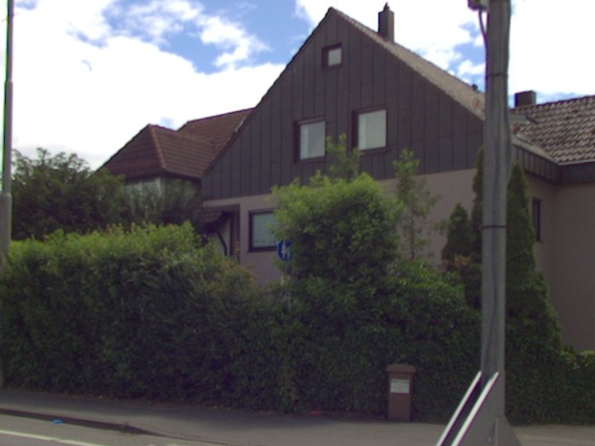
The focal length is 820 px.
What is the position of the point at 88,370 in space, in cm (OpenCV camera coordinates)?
(-445, 305, 1705)

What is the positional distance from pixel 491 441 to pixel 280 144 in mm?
17857

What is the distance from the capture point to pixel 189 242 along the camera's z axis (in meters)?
15.4

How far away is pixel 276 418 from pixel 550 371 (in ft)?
16.1

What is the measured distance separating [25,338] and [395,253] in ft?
29.7

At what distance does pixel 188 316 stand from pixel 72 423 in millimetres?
2884

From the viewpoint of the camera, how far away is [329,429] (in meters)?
12.1

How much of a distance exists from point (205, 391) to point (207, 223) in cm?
1544

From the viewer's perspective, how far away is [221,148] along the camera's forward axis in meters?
35.2

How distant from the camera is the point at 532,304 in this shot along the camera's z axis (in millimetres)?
14471

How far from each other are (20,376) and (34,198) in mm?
6364

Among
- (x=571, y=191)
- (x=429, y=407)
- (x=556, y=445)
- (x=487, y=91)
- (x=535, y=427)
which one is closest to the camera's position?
(x=487, y=91)

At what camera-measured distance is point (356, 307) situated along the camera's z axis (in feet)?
45.9

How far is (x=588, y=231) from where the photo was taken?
2592 cm

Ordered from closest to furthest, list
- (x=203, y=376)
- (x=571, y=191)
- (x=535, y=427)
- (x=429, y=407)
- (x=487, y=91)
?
(x=487, y=91), (x=535, y=427), (x=429, y=407), (x=203, y=376), (x=571, y=191)

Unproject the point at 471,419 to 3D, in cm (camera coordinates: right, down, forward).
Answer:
(291, 320, 1375)

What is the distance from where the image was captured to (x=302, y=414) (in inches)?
538

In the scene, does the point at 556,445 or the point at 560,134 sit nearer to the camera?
the point at 556,445

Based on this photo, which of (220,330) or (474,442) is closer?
(474,442)

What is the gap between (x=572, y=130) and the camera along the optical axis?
2749 centimetres

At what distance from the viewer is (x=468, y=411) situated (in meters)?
14.1

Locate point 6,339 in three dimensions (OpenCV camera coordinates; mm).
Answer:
(-6853, 2643, 18733)
